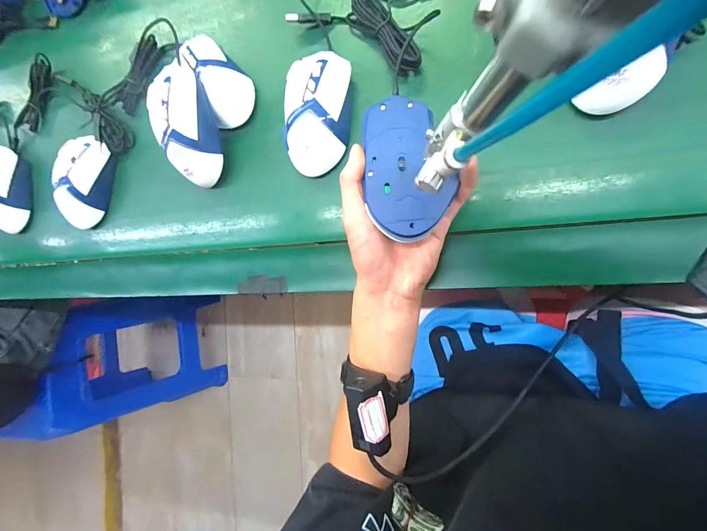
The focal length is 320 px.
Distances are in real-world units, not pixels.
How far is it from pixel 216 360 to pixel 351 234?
51.29 inches

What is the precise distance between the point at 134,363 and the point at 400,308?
1653mm

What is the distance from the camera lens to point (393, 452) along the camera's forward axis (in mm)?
336

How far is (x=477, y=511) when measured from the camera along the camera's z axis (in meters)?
0.261

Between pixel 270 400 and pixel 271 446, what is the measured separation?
0.633 ft

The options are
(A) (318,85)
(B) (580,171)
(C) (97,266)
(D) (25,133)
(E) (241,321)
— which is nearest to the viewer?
(B) (580,171)

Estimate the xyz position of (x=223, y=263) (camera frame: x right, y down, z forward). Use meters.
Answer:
(-0.159, -0.002, 0.397)

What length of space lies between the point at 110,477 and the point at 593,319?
7.583 feet

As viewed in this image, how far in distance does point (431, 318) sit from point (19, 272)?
0.687 metres

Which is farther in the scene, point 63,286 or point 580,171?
point 63,286

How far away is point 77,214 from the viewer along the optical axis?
0.452 m

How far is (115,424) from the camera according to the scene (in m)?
1.526

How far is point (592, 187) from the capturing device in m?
0.280

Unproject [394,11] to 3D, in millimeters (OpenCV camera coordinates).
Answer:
(47, -293, 373)

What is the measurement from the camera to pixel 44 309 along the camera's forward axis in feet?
2.504

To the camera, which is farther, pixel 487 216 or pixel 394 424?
pixel 394 424

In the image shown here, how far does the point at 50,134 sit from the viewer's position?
1.733 feet

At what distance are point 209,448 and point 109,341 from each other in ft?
2.081

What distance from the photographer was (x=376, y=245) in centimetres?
26.9

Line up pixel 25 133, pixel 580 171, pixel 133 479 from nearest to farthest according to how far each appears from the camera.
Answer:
pixel 580 171 → pixel 25 133 → pixel 133 479

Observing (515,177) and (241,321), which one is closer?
(515,177)

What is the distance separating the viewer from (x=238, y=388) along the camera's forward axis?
1351 mm

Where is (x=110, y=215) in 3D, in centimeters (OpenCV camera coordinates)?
(-34.5, -7.1, 46.0)
